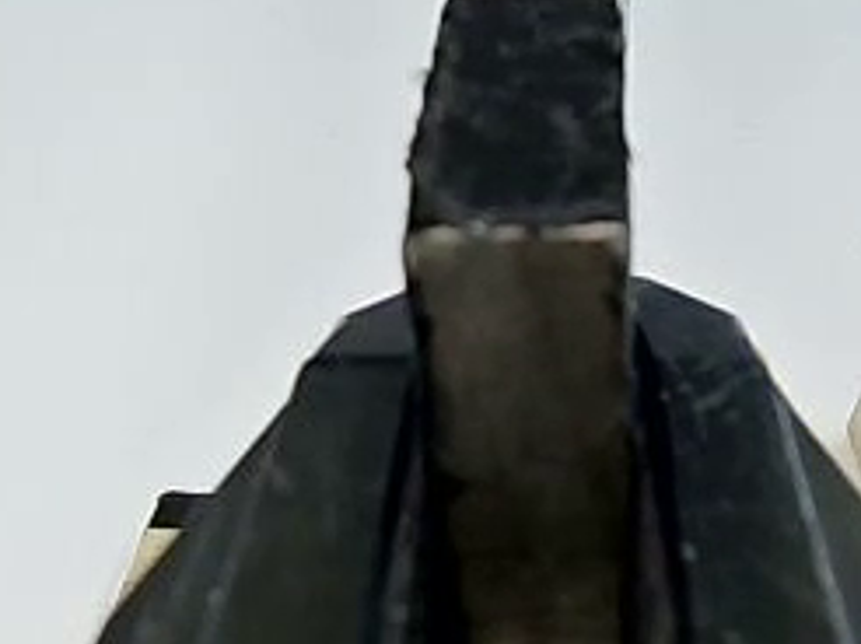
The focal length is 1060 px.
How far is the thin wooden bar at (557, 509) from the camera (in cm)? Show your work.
Physical size ≈ 1.2 cm
Endpoints: (442, 509), (624, 509)
Size in pixels = 624 - 442 = 182 px
Depth = focal length × physical size / size in pixels = 1060 × 1.2 / 182 = 7.0 cm
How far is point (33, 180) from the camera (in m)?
0.270
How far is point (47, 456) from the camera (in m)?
0.204
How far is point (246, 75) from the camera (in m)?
0.319
